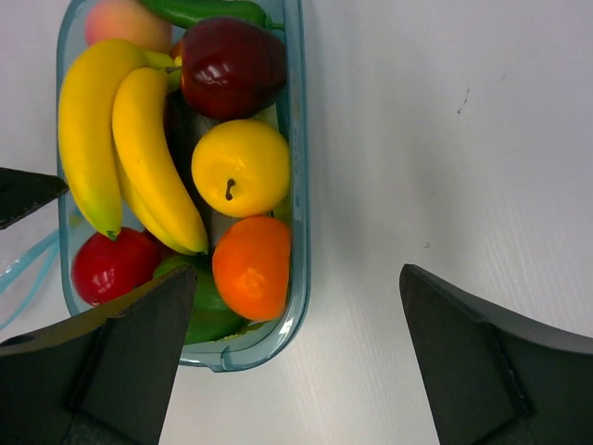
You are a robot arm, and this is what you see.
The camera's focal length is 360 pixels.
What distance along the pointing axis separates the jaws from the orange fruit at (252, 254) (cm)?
8.0
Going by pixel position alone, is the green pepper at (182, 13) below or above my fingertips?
above
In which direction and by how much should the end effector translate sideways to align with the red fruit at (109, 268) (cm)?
left: 16.7
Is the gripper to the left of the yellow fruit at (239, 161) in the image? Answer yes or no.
no
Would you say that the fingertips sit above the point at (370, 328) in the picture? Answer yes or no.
yes
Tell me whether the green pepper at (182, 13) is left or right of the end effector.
left
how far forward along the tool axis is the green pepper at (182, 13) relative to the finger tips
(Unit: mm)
269
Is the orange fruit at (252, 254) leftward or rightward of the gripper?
left
